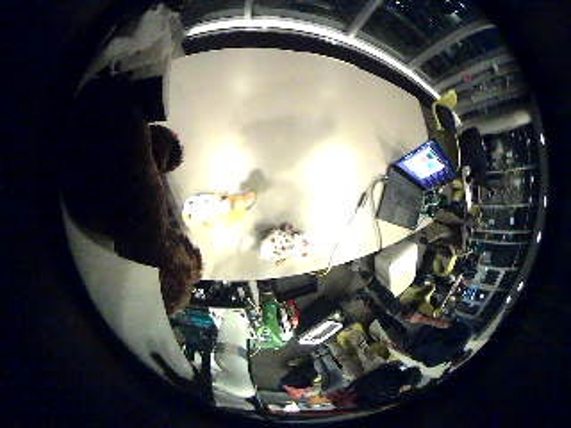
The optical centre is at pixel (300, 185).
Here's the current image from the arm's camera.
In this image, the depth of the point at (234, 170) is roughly 39.2 cm.
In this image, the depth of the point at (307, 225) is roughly 44.4 cm.
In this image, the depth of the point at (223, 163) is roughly 38.4 cm.
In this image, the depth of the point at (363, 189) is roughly 51.5 cm.
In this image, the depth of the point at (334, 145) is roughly 49.3 cm.
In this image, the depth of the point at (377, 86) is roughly 60.0 cm.
